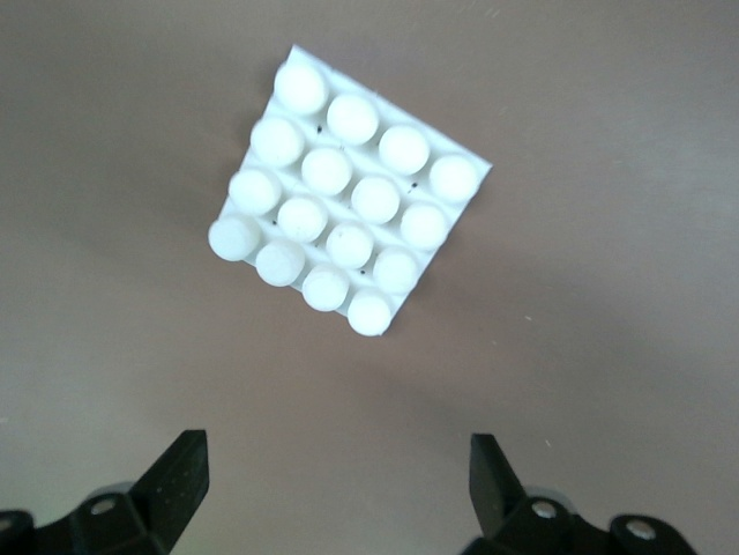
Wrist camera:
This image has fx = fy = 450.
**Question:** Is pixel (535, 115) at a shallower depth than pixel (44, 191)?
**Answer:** Yes.

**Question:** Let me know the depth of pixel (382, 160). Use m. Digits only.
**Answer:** 0.245

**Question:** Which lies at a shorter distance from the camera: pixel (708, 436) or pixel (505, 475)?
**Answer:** pixel (505, 475)

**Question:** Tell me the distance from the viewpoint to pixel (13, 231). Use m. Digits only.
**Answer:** 0.299

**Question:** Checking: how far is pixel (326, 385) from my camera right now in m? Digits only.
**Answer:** 0.318

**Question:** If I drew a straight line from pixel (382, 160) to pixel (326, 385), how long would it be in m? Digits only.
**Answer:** 0.164

